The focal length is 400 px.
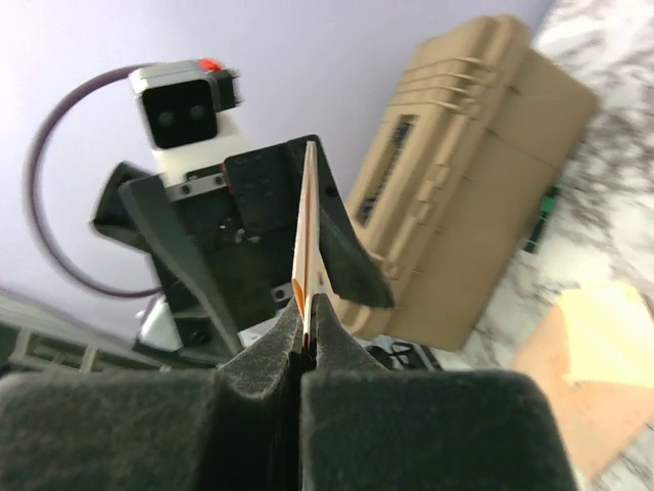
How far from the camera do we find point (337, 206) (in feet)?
0.744

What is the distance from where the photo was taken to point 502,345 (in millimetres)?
547

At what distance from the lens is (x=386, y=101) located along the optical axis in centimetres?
77.6

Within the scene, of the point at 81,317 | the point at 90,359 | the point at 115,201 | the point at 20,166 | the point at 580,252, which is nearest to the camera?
the point at 115,201

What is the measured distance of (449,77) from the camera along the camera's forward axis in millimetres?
481

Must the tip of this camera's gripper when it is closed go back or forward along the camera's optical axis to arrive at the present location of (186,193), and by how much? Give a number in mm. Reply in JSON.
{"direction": "forward", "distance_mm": 82}

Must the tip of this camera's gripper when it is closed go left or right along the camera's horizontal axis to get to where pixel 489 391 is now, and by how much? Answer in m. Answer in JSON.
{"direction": "right", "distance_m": 0.019}

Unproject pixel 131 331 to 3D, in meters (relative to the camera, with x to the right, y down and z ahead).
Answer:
(-0.416, 0.175, 0.833)

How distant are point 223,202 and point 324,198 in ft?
0.207

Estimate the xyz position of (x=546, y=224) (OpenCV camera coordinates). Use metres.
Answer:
(0.296, -0.033, 0.546)

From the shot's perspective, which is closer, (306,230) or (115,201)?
(306,230)

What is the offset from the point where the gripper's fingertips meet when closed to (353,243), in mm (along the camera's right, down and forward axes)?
(18, -22, 56)

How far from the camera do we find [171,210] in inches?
8.39

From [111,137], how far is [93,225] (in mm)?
509

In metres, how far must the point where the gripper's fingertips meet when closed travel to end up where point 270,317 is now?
0.107

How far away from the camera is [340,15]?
71.4cm

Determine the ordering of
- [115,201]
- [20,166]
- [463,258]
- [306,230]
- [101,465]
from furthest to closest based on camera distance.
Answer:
[20,166] → [463,258] → [115,201] → [306,230] → [101,465]

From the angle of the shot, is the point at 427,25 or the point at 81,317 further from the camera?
the point at 81,317

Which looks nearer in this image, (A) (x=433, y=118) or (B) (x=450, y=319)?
(A) (x=433, y=118)

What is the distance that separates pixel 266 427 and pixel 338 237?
0.533 feet

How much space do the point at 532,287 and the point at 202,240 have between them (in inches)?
18.06

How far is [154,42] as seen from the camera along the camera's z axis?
68.1cm

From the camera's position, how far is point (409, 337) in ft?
1.895

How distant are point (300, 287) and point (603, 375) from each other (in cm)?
40.9

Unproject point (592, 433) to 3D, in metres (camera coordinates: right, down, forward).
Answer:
(0.261, 0.184, 0.394)

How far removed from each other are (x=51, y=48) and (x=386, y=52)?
578 mm

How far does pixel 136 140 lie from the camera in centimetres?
72.3
